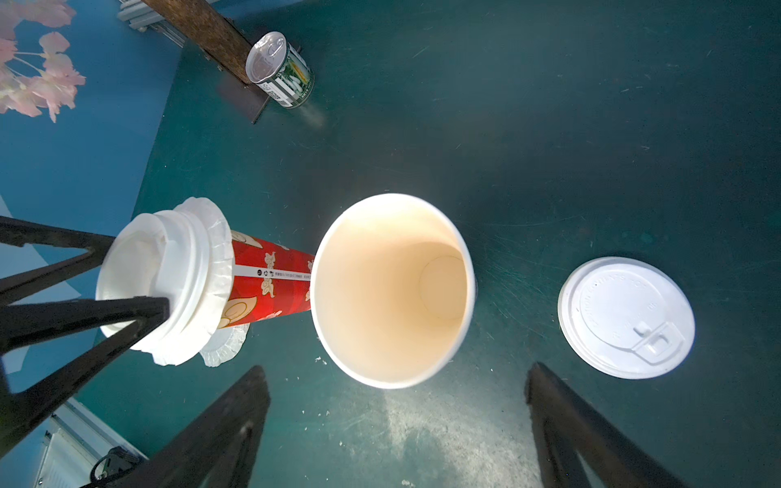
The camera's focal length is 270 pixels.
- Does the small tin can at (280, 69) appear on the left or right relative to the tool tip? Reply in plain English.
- Horizontally, the small tin can at (280, 69) is offset from the gripper to the left.
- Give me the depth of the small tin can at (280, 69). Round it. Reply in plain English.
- Seen from the camera, the small tin can at (280, 69) lies at a depth of 15 in.
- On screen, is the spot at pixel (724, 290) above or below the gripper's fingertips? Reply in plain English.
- In the photo, the spot at pixel (724, 290) is above the gripper's fingertips.
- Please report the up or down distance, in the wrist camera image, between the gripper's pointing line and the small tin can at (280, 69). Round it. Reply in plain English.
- From the hand camera's perspective, the small tin can at (280, 69) is offset from the gripper centerline by 4 in up.
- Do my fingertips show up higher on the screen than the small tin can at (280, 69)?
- No.
